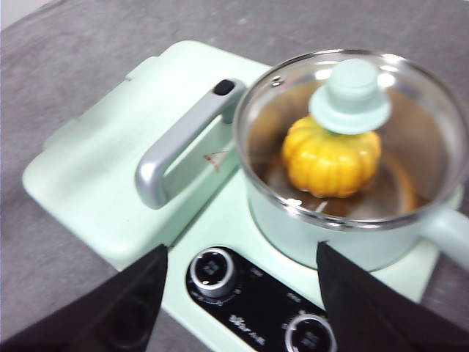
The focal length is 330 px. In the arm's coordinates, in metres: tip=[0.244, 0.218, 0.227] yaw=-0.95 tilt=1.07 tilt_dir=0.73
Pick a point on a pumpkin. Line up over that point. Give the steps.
Pumpkin: at (331, 156)
Spot straight below the gripper: (278, 346)
Offset right in the image ~ 0.056 m
Offset up in the image ~ 0.126 m
Image right, in the arm's axes = (cos(yaw), sin(yaw)) = (cos(-0.95), sin(-0.95)) = (0.582, -0.813)
Image up, in the arm's axes = (-sin(yaw), cos(yaw)) = (0.813, 0.582)
Move = offset right * image right + offset up * image up = 0.056 * (0.582, -0.813) + 0.126 * (0.813, 0.582) = (0.135, 0.028) m
New position = tip + move = (0.244, 0.218) + (0.135, 0.028) = (0.379, 0.246) m
Distance to move = sqrt(0.135**2 + 0.028**2) = 0.138 m
Lined up to begin with (within 0.02 m)? 0.138 >= 0.02, so no
